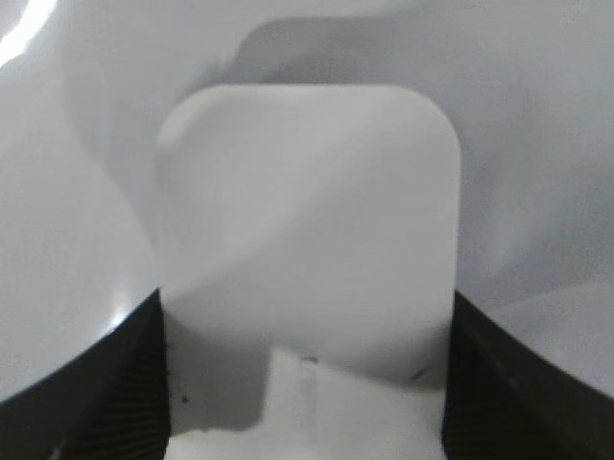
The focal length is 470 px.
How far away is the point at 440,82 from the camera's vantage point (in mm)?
122

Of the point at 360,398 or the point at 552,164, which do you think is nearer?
the point at 360,398

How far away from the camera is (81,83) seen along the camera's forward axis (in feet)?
0.410

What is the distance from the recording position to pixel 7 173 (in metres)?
0.133

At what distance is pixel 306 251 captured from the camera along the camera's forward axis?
0.310 ft

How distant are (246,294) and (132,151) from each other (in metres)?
0.059

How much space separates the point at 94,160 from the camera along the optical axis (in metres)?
0.130

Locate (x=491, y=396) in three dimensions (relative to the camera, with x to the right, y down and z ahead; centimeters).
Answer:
(3.1, 3.1, 8.1)

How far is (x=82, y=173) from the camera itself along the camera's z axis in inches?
5.18

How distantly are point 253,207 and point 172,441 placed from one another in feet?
0.183

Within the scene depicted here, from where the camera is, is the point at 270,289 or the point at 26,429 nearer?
the point at 26,429

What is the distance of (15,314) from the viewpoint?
0.145m

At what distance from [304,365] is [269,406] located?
0.47 inches

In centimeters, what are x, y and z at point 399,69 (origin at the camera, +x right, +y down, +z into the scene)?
(2.3, -3.7, 12.1)

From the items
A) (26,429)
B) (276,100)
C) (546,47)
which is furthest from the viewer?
(546,47)

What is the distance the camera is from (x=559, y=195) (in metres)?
0.128

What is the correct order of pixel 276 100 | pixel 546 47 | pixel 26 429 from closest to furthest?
1. pixel 26 429
2. pixel 276 100
3. pixel 546 47

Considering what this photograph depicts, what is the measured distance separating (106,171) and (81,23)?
38 millimetres

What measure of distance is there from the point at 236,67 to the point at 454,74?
0.056 meters

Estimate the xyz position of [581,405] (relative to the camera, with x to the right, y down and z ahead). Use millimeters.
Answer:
(40, 28, 69)

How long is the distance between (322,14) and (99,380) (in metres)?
0.095

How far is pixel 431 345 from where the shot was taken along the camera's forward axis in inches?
3.87

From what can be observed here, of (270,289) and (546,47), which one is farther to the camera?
(546,47)
